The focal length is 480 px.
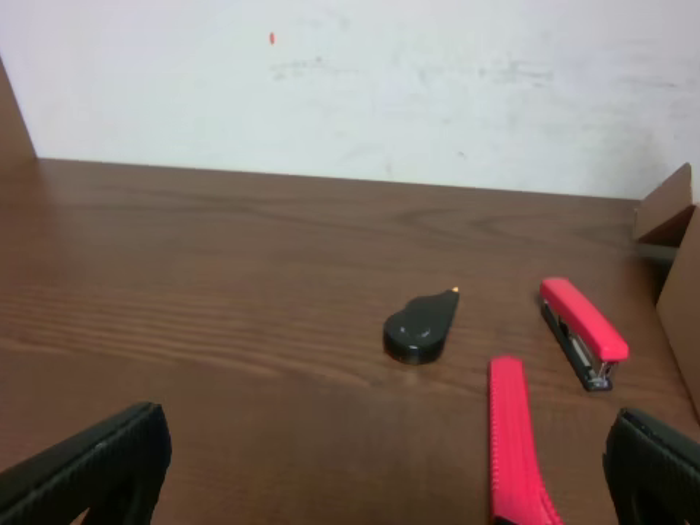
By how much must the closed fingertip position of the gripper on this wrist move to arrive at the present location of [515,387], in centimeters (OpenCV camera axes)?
(10.1, 4.7, 20.3)

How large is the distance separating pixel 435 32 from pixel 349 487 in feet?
1.50

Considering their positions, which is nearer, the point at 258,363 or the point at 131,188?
the point at 258,363

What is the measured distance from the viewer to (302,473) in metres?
0.27

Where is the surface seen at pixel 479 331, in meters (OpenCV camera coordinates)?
(0.102, 0.055, 0.366)

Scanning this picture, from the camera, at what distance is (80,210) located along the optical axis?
549mm

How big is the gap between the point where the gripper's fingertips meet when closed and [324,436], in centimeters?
20.6

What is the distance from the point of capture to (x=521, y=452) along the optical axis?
0.26 metres

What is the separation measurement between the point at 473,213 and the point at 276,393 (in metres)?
0.33

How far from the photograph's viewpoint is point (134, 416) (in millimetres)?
90

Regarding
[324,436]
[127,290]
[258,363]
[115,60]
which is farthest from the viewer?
[115,60]

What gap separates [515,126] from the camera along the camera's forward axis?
545mm

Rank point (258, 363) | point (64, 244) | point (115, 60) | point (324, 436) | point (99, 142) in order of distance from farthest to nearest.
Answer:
point (99, 142)
point (115, 60)
point (64, 244)
point (258, 363)
point (324, 436)

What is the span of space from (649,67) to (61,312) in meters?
0.61

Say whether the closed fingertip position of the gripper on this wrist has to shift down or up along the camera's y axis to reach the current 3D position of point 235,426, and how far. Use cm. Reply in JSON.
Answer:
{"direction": "down", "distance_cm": 6.7}

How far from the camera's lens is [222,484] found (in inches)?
10.34

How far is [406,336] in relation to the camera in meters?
0.34

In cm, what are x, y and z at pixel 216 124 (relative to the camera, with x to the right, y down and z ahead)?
(-16.7, -17.4, 61.1)

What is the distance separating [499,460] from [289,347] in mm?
168

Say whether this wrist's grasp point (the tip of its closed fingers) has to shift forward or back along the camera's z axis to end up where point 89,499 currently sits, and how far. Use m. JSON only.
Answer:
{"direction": "back", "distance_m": 0.019}

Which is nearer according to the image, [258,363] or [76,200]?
[258,363]

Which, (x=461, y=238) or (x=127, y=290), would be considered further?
(x=461, y=238)

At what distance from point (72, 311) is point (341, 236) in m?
0.24

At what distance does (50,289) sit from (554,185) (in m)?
0.55

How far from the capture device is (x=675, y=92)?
0.49 m

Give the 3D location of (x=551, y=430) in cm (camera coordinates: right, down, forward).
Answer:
(12.6, 10.5, 28.6)

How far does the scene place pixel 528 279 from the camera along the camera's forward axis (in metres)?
0.43
